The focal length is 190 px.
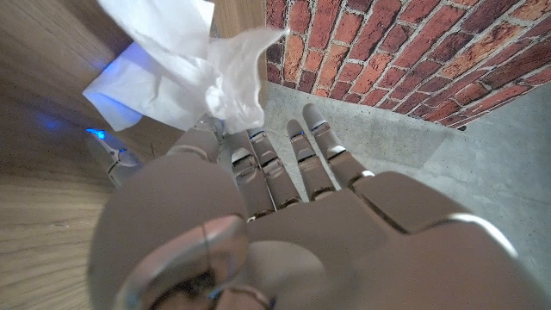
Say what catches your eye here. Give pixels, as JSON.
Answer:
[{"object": "crumpled white paper tissue", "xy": [185, 72]}]

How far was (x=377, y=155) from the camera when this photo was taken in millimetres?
837

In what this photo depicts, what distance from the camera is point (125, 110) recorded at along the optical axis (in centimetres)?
16.4

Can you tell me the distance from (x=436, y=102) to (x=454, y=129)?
259 mm

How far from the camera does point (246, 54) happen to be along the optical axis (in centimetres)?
13.3

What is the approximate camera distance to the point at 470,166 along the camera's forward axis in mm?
829

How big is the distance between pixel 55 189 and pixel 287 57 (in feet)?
2.211

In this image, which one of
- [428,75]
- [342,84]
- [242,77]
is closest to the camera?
[242,77]

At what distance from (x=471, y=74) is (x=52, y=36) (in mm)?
872

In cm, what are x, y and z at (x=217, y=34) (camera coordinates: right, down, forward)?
(-8.5, -18.1, 30.1)

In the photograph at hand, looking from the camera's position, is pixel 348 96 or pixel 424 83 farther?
pixel 348 96

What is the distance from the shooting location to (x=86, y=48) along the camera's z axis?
0.131 m

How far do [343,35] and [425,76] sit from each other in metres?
0.304

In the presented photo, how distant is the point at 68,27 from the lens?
119 mm

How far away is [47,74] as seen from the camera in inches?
4.50

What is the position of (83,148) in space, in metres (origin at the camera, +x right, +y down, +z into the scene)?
(-0.141, -0.008, 0.144)

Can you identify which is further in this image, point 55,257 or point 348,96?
point 348,96

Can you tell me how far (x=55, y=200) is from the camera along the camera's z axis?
0.133 m
